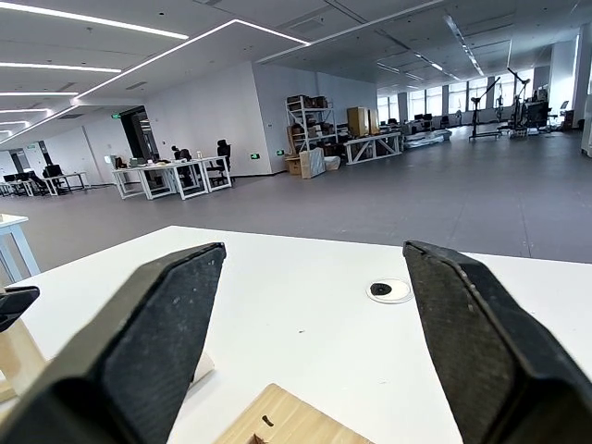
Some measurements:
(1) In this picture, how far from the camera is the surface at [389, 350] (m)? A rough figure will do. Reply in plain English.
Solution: Measured from the camera, the surface at [389, 350] is 0.27 m away.
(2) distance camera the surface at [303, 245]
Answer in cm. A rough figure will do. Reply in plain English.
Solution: From the viewpoint of this photo, the surface at [303, 245] is 54 cm away.
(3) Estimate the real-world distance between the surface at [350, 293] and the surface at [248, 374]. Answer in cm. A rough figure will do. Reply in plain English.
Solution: Between the surface at [350, 293] and the surface at [248, 374], the distance is 16 cm.
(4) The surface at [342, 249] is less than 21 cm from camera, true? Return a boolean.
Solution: false
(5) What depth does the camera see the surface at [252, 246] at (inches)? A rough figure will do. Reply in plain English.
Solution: In camera coordinates, the surface at [252, 246] has a depth of 23 in.
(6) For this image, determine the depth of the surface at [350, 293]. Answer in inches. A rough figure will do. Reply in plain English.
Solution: The distance from the camera to the surface at [350, 293] is 14 in.
